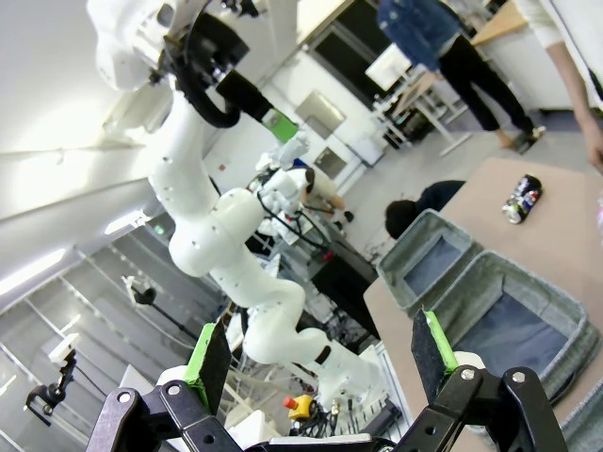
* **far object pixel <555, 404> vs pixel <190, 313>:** Pixel <190, 313>.
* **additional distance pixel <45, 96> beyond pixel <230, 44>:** 1.21 meters.
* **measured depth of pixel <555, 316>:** 0.42 meters.
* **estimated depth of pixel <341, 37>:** 4.97 meters.
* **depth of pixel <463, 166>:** 3.03 meters.
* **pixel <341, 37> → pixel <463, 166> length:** 3.34 meters.
